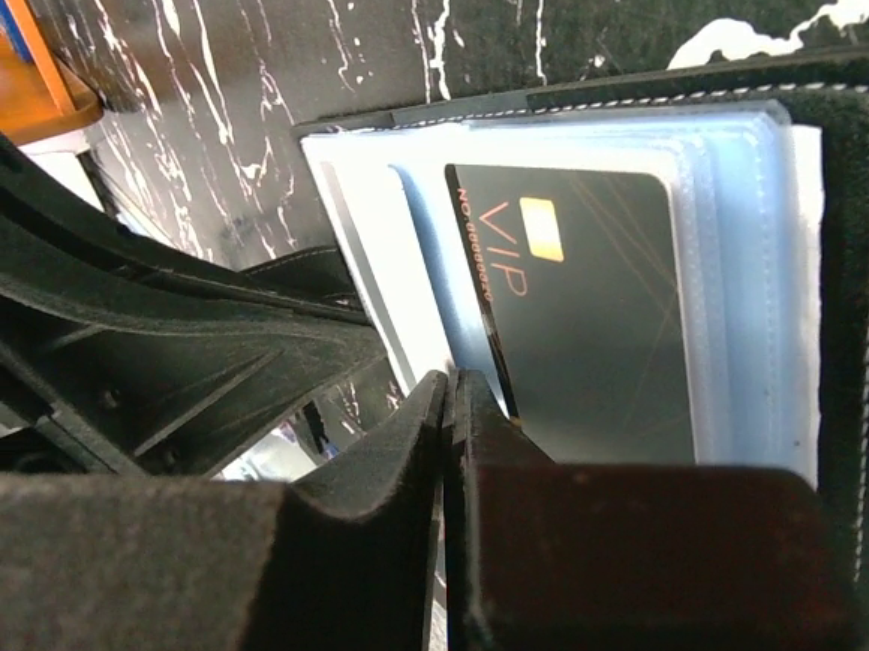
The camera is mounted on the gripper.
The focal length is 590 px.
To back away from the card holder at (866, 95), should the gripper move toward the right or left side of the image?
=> left
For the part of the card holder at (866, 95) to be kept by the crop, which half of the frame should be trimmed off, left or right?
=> left
